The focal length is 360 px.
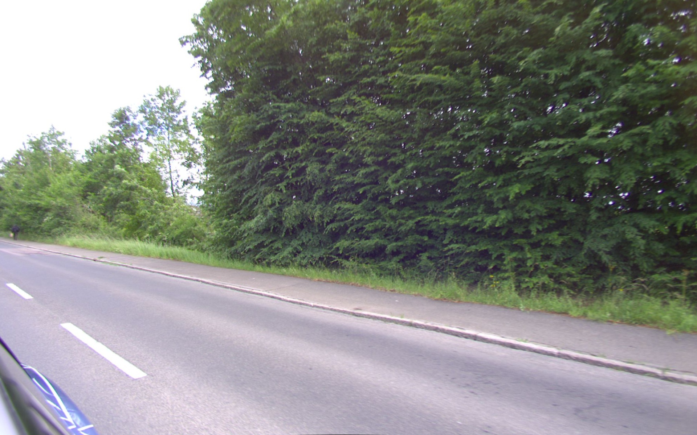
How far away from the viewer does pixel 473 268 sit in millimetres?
9281

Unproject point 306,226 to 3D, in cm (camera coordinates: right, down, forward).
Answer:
(-125, 34, 1233)

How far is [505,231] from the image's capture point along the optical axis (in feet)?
30.9

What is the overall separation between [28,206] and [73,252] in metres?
16.6

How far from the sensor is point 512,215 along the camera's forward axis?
25.6ft

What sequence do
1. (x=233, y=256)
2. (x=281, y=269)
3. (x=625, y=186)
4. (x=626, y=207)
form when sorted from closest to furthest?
(x=625, y=186) → (x=626, y=207) → (x=281, y=269) → (x=233, y=256)

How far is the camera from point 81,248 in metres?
24.9

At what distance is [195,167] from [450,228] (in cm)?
2436

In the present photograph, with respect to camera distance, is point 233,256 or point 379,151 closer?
point 379,151

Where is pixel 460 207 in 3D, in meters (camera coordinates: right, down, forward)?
(2.86, -0.22, 8.81)

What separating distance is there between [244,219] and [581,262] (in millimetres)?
11116

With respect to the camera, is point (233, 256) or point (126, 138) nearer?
point (233, 256)

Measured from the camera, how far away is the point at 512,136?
7431mm

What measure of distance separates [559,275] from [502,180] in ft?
7.67

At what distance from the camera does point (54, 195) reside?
3244 centimetres

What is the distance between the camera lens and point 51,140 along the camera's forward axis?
128 ft

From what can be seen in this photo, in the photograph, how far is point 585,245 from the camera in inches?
307

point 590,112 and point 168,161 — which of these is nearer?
point 590,112

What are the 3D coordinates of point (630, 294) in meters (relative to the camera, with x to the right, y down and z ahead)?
(5.67, 1.51, 7.15)

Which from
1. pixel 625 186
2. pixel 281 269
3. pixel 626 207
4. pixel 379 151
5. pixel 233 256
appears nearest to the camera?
pixel 625 186

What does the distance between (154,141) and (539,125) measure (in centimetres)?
2596

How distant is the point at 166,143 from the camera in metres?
25.2

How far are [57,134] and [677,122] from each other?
50.1m
